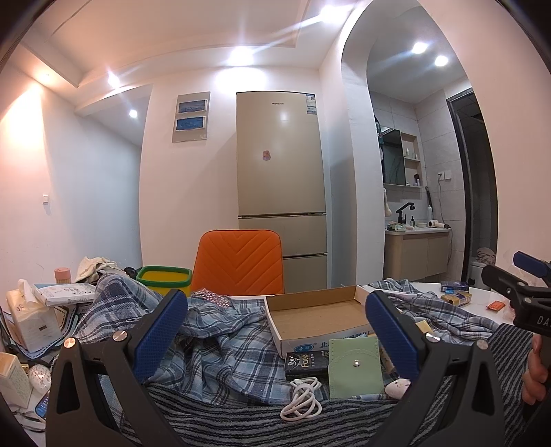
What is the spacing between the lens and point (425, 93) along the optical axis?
4.994 ft

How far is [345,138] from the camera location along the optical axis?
4.614ft

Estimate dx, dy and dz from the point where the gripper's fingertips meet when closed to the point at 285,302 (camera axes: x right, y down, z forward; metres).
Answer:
(0.025, 0.134, 0.336)

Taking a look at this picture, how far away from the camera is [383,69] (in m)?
1.375

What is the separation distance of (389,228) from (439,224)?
0.711m

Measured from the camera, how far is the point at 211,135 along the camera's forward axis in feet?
5.291

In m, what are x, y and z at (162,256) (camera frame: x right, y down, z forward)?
(-0.965, 0.230, 1.628)

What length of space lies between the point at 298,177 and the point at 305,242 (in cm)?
38.0

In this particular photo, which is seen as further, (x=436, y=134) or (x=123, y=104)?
(x=123, y=104)

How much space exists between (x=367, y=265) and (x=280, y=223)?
0.698 meters

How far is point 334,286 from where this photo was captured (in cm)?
173.1

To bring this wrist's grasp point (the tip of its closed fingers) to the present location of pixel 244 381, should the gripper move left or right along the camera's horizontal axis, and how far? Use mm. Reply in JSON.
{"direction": "left", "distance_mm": 41}

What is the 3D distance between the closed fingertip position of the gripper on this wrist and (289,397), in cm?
19.0

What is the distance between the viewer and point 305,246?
1.230 meters

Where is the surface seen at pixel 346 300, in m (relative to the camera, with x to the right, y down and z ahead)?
(0.183, 0.180, 0.492)

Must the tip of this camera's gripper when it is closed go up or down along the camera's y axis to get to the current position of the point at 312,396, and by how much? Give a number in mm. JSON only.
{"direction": "down", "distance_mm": 126}

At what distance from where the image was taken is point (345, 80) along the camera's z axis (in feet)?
4.193

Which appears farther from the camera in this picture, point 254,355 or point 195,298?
point 195,298

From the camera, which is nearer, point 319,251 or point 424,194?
point 319,251

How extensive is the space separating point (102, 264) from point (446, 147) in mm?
2610

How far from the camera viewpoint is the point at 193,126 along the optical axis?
1.586 meters

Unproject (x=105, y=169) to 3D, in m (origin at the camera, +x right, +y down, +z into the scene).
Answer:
(-2.489, -0.882, 2.273)

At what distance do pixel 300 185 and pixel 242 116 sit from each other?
55.2 centimetres

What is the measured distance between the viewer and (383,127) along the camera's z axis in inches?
69.71

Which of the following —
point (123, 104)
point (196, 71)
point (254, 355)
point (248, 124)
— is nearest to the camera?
point (254, 355)

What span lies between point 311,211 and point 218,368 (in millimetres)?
1080

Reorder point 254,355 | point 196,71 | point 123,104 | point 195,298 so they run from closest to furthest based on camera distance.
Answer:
1. point 254,355
2. point 195,298
3. point 196,71
4. point 123,104
